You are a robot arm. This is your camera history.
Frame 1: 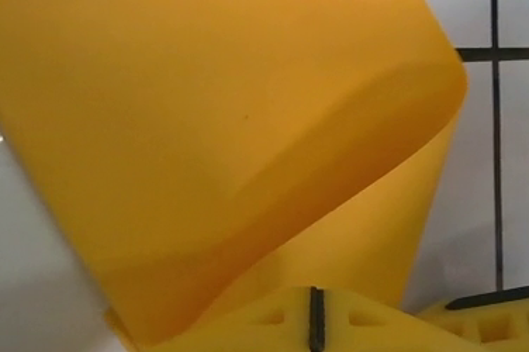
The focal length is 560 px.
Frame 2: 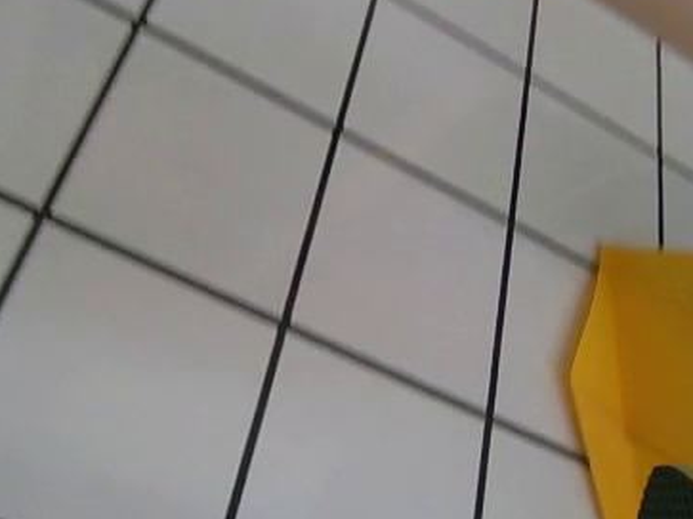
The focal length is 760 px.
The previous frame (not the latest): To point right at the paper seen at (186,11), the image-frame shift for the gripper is up.
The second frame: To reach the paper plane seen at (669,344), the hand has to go right.
